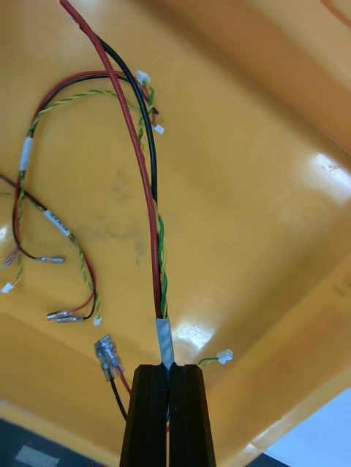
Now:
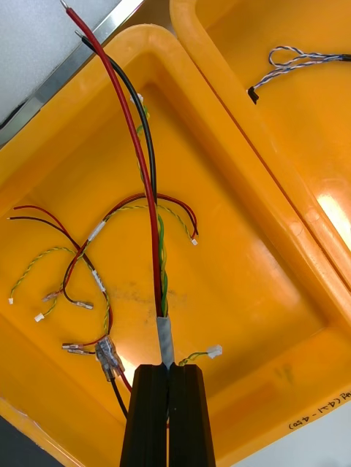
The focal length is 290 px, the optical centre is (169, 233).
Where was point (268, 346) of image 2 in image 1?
[316, 258]
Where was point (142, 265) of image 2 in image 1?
[104, 186]
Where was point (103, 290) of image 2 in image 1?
[67, 233]
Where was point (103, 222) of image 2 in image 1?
[29, 139]
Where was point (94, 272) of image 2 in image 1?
[48, 213]
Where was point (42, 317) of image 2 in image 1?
[11, 286]
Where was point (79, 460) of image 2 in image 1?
[97, 445]
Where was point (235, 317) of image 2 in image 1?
[255, 226]
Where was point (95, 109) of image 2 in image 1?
out of view
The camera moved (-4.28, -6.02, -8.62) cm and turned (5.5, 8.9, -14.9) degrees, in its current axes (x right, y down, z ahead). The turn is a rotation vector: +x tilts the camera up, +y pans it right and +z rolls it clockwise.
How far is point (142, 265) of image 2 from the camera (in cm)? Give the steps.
Match in image 1: (104, 186)
Lens distortion: small
Corrected for the turn = (104, 186) rotated by (-5.5, -8.9, 14.9) degrees = (68, 191)
Disparity in x = 68 − 142 = -74 px
Pixels from centre = 68 − 169 = -101 px
Depth = (focal length × move right − pixels from centre × move ahead) / disparity = (290 × (-4.28) − (-101) × (-8.62)) / (-74) = (-1241.2 − 870.62) / (-74) = -2111.82 / (-74) = 28.5 cm
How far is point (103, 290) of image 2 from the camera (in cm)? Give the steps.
Match in image 1: (67, 233)
Lens distortion: small
Corrected for the turn = (67, 233) rotated by (-5.5, -8.9, 14.9) degrees = (14, 227)
Disparity in x = 14 − 103 = -89 px
Pixels from centre = 14 − 169 = -155 px
Depth = (focal length × move right − pixels from centre × move ahead) / disparity = (290 × (-4.28) − (-155) × (-8.62)) / (-89) = (-1241.2 − 1336.1) / (-89) = -2577.3 / (-89) = 29.0 cm
